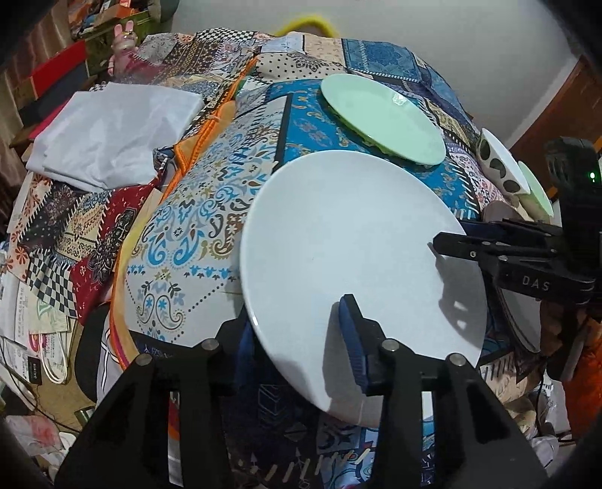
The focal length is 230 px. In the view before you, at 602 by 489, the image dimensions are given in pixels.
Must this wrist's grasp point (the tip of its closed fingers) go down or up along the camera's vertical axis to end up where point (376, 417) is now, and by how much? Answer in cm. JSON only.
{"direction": "down", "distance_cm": 5.5}

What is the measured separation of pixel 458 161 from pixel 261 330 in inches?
12.67

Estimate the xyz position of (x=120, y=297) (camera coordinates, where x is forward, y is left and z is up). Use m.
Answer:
(0.140, 0.146, -0.044)

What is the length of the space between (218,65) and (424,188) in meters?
0.77

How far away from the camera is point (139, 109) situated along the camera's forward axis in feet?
1.09

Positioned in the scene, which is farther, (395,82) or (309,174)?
(395,82)

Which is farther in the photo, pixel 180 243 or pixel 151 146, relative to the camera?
pixel 151 146

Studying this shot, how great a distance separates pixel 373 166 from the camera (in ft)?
0.56

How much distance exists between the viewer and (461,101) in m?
1.28

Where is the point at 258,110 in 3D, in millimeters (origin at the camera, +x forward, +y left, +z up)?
(238, 52, 156)

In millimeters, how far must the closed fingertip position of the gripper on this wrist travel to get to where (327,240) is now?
40

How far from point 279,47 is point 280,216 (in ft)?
2.09

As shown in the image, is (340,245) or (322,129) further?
(322,129)

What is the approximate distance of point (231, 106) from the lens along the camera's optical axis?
33.9cm

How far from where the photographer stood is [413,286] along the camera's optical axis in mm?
148

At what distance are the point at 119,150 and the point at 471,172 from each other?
59.4 cm

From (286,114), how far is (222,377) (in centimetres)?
21.9

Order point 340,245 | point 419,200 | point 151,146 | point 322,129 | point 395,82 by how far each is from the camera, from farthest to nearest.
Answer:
point 395,82
point 151,146
point 322,129
point 419,200
point 340,245

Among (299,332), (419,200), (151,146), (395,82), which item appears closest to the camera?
(299,332)

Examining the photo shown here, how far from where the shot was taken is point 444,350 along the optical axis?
4.89 inches

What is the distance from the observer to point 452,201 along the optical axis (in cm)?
20.4

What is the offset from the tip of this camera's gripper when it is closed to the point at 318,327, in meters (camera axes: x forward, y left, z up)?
(-0.019, -0.009, -0.007)

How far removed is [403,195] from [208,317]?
167 millimetres

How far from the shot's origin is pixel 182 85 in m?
0.43

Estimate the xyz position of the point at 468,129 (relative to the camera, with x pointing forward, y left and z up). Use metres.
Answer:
(0.318, -0.321, 0.220)

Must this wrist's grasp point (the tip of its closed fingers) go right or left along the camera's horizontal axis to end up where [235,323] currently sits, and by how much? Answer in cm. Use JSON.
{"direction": "left", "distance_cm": 2.8}

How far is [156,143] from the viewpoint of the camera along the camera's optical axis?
340mm
